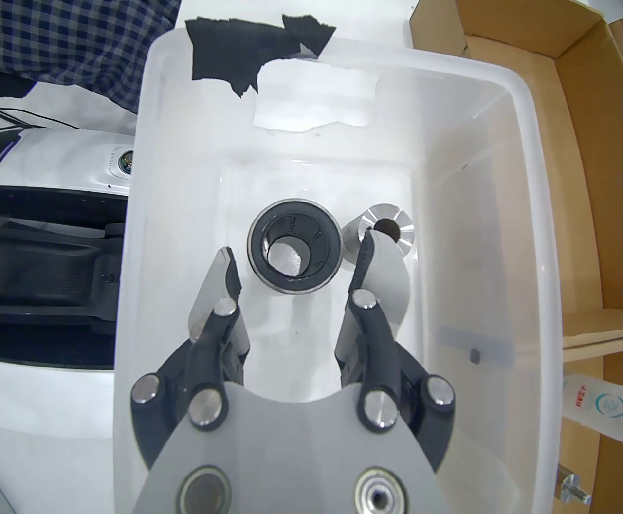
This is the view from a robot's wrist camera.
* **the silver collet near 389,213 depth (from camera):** 15 cm
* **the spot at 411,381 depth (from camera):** 7 cm
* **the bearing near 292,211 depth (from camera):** 12 cm
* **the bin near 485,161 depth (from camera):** 14 cm
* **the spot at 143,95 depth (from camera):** 10 cm
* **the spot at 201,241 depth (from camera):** 18 cm
